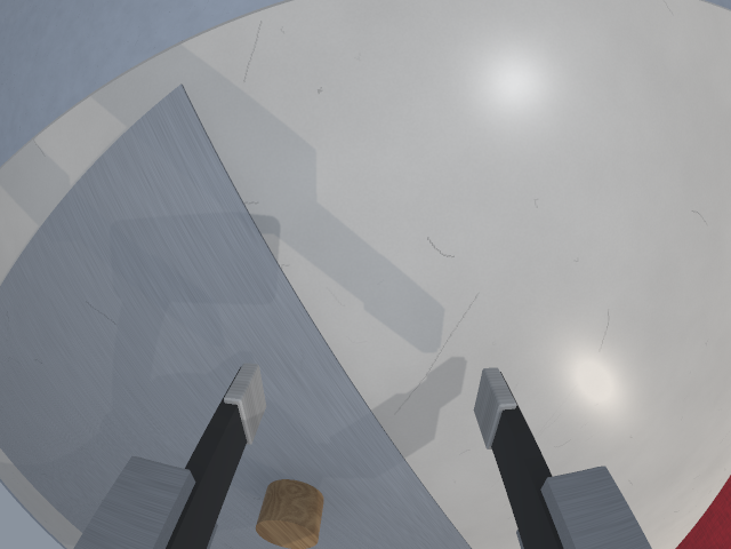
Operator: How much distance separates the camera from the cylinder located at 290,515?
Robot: 11.9 cm
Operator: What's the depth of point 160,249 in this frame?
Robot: 10.2 cm
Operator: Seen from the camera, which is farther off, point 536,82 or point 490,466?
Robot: point 490,466
